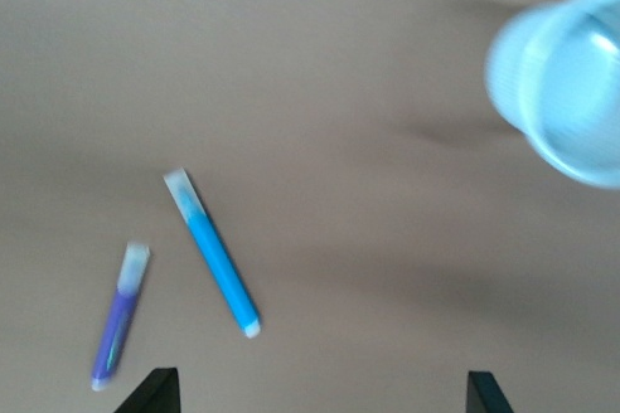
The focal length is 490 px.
- How far does the hand need to go straight ahead to be even with the purple marker near (x=135, y=261)? Give it in cm.
- 19.1 cm
- Compute the x-y correction (tool frame, no approach) needed to point the gripper at the bright blue felt-tip marker near (x=177, y=179). Give it in cm.
- 11.3 cm to the left, 5.8 cm up
- From the gripper's perspective, how far above or below its aim is the pale blue cup? Give it in cm.
- 12.1 cm up
- Could you work out how far sideways the hand needs to shift to line up with the pale blue cup? Give it in cm.
- 16.4 cm to the right
- Where's the purple marker near (x=135, y=261) relative to the claw, left or right?
- Left
- Is the bright blue felt-tip marker near (x=177, y=179) beyond where the jaws end up after a 41 cm advance along their pointing direction?
- No
